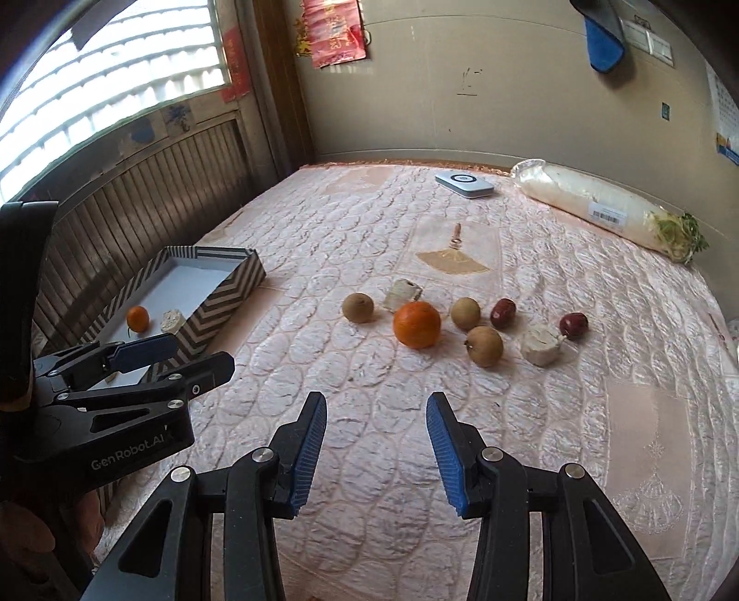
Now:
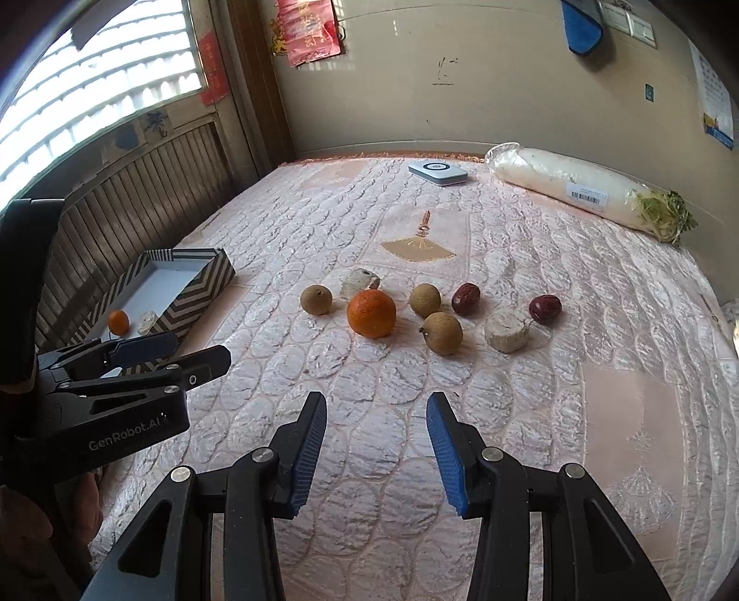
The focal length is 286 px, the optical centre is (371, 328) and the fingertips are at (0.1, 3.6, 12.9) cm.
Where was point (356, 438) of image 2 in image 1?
[405, 445]
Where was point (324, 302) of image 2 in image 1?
[365, 310]
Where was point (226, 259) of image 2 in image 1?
[258, 260]
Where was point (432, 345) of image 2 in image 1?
[475, 357]
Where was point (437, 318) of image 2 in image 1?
[482, 332]
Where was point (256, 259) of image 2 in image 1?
[287, 261]
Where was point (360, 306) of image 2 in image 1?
[409, 317]
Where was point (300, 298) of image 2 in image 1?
[341, 305]
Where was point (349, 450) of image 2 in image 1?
[399, 457]
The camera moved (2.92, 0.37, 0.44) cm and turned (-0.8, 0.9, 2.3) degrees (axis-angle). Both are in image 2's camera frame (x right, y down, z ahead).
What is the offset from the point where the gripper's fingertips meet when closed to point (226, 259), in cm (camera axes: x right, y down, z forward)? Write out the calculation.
Match in image 1: (258, 260)
Lens distortion: too large to triangulate
Estimated depth ≈ 27.2 cm
Right of the camera ≈ -15.6 cm
Down from the camera ≈ -7.5 cm
Offset = (right, down, depth) − fingertips = (-15.6, -7.5, 27.2) − (0.1, 3.6, 12.9) = (-15.7, -11.1, 14.3) cm
Would closing now pinch that exact spot? no
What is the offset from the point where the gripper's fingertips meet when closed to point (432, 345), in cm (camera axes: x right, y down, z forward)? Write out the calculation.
Match in image 1: (475, 357)
Lens distortion: too large to triangulate
Estimated depth ≈ 17.8 cm
Right of the camera = (x − centre x) × depth ÷ focal length = (432 − 371) × 17.8 ÷ 286 = 3.8 cm
Down from the camera = (y − centre y) × depth ÷ focal length = (345 − 328) × 17.8 ÷ 286 = 1.1 cm
Offset = (right, down, depth) − fingertips = (3.8, 1.1, 17.8) − (0.1, 3.6, 12.9) = (3.7, -2.5, 4.9) cm
Would closing now pinch that exact spot? no
